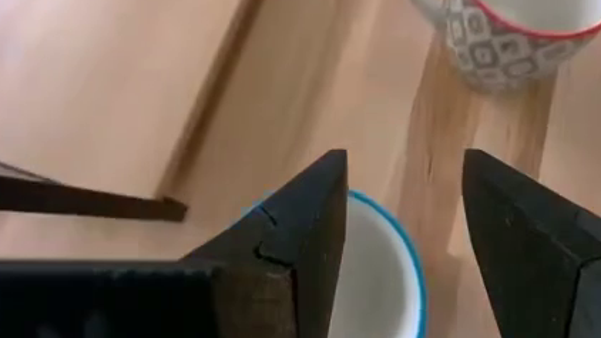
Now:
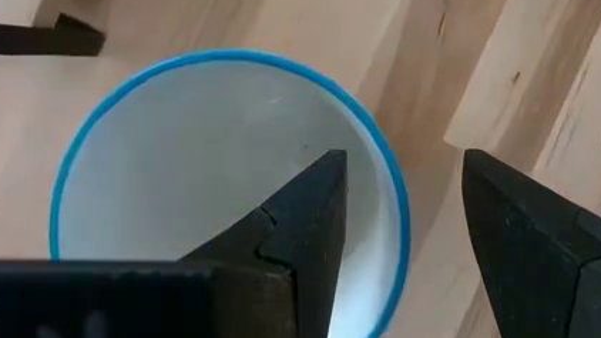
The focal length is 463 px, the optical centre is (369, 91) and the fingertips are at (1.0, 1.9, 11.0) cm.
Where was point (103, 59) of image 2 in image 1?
[186, 225]
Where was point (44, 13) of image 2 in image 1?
[159, 191]
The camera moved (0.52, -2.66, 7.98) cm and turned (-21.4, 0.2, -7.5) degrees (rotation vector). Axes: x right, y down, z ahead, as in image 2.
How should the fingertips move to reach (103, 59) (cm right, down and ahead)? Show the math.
In image 1: (186, 225)
Lens distortion: small
Corrected for the turn = (186, 225) rotated by (21.4, -0.2, 7.5) degrees = (185, 25)
Shift in x = 185 - 103 = 82 px
Pixels from centre = 185 - 369 = -184 px
Depth = (focal length * move right - pixels from centre * move ahead) / shift = (463 * 0.52 - (-184) * 7.98) / 82 = (240.76 - (-1468.32)) / 82 = 1709.08 / 82 = 20.8 cm
Right of the camera = (x - centre x) * depth / focal length = (103 - 369) * 20.8 / 463 = -11.9 cm
Down from the camera = (y - centre y) * depth / focal length = (59 - 91) * 20.8 / 463 = -1.4 cm
Offset = (right, down, depth) - fingertips = (-11.9, -1.4, 20.8) - (1.0, 1.9, 11.0) = (-12.9, -3.3, 9.8) cm
Between the fingers? no
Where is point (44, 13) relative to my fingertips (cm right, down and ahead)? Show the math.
In image 1: (159, 191)
Lens distortion: small
Corrected for the turn = (159, 191) rotated by (21.4, -0.2, 7.5) degrees = (157, -12)
Shift in x = 157 - 44 = 113 px
Pixels from centre = 157 - 369 = -212 px
Depth = (focal length * move right - pixels from centre * move ahead) / shift = (463 * 0.52 - (-212) * 7.98) / 113 = (240.76 - (-1691.76)) / 113 = 1932.52 / 113 = 17.1 cm
Right of the camera ~ -12.2 cm
Down from the camera ~ -2.9 cm
Offset = (right, down, depth) - fingertips = (-12.2, -2.9, 17.1) - (1.0, 1.9, 11.0) = (-13.2, -4.8, 6.1) cm
Between the fingers? no
